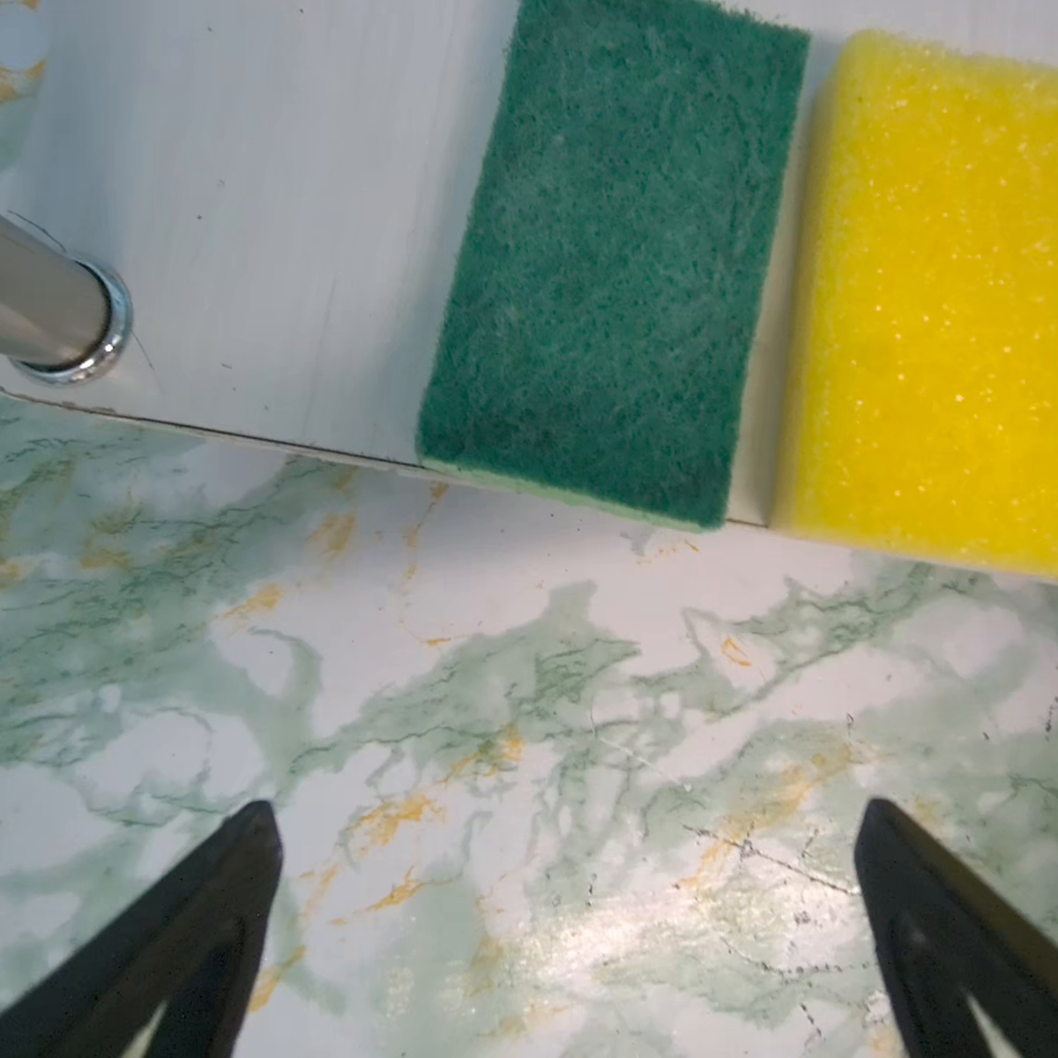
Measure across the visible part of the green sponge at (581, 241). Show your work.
True size ≈ 6.7 cm
Edges: (469, 219), (763, 277)
Size in the image = √((763 - 469)² + (277 - 219)²) = 300 px
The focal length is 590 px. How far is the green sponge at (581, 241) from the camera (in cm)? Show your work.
Distance = focal length × true size / size in the image = 590 × 6.7 / 300 = 13.2 cm
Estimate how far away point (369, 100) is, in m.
0.151
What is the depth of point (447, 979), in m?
0.196
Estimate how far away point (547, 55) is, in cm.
13.6
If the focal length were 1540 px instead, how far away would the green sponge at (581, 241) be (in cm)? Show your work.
Distance = focal length × true size / size in the image = 1540 × 6.7 / 300 = 34.4 cm
